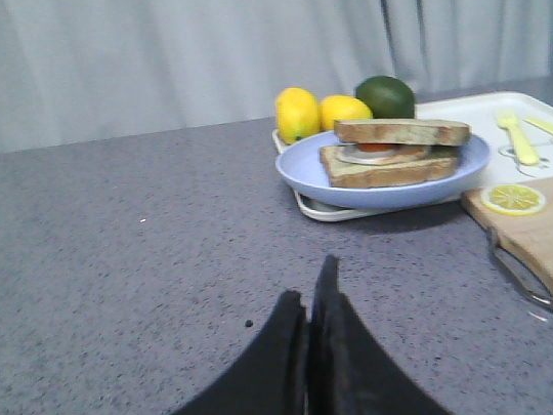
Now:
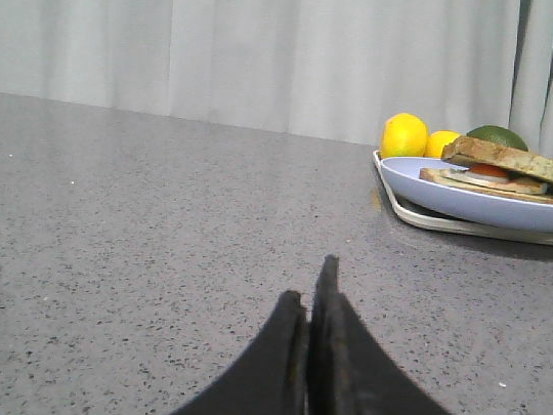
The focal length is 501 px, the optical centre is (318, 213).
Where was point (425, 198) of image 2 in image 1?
[325, 198]
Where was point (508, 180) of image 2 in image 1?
[394, 152]
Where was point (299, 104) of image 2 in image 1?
[187, 96]
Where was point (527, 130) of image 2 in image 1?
[412, 63]
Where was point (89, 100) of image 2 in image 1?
out of view
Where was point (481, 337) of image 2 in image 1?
[390, 341]
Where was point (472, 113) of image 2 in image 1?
[358, 59]
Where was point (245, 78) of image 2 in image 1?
[123, 86]
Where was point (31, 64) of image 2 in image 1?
out of view
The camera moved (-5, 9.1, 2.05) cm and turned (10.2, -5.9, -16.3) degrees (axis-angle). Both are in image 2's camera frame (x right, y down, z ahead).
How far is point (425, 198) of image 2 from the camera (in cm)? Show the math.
Match in image 1: (325, 198)
Lens distortion: small
Corrected for the turn = (325, 198) rotated by (-10.2, 5.9, 16.3) degrees = (368, 297)
Shift in y = 297 − 198 = 99 px
Pixels from centre = 297 − 213 = 84 px
Depth = (focal length × move down − pixels from centre × move ahead) / shift = (501 × 9.1 − 84 × 2.05) / 99 = (4559.1 − 172.2) / 99 = 4386.9 / 99 = 44.3 cm
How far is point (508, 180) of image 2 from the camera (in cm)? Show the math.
Match in image 1: (394, 152)
Lens distortion: small
Corrected for the turn = (394, 152) rotated by (-10.2, 5.9, 16.3) degrees = (449, 272)
Shift in y = 272 − 180 = 92 px
Pixels from centre = 272 − 213 = 59 px
Depth = (focal length × move down − pixels from centre × move ahead) / shift = (501 × 9.1 − 59 × 2.05) / 92 = (4559.1 − 120.95) / 92 = 4438.15 / 92 = 48.2 cm
